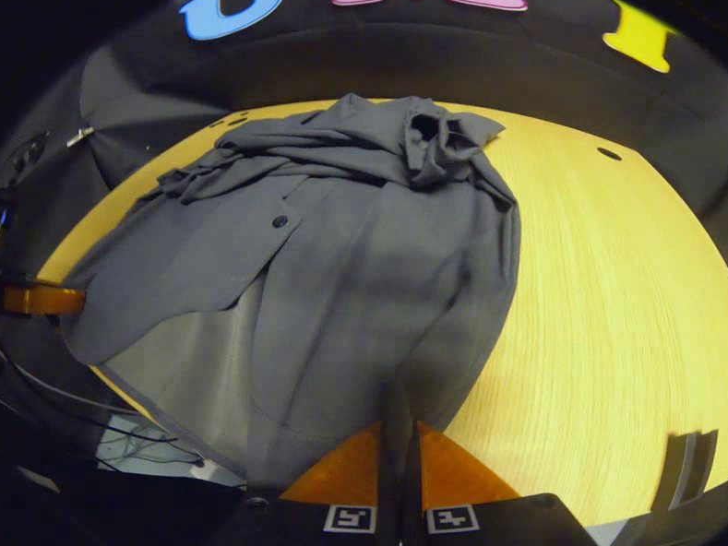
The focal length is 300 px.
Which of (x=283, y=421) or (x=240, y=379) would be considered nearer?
(x=283, y=421)

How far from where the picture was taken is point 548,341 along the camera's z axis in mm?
155

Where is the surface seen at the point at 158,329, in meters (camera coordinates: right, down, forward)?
(-0.152, 0.041, 0.175)

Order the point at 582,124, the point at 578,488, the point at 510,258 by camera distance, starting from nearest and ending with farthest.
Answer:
the point at 578,488
the point at 510,258
the point at 582,124

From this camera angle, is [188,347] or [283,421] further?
[188,347]

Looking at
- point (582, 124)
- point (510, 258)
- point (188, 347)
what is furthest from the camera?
point (582, 124)

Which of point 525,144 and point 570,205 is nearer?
point 570,205

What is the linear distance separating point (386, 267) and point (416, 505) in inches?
6.45

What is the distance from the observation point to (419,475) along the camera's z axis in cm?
8.1

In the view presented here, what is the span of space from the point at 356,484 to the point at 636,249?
12.95 inches

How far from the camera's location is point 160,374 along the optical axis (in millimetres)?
147

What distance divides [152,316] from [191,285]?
0.044m

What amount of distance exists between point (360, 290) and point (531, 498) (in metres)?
0.160

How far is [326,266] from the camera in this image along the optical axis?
210 millimetres

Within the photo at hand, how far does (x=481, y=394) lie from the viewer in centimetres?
13.9

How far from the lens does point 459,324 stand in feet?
0.537

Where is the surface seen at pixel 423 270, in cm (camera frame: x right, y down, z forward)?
(4.0, -0.2, 20.1)

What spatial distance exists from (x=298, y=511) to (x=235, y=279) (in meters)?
0.181

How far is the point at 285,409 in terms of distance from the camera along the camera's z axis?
138 mm

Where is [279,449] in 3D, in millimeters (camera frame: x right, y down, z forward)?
(-47, 100, 122)

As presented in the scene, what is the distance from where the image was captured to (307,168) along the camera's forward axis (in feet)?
1.025

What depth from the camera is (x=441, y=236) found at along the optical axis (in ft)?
0.746

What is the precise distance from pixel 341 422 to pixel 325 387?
2.4 cm
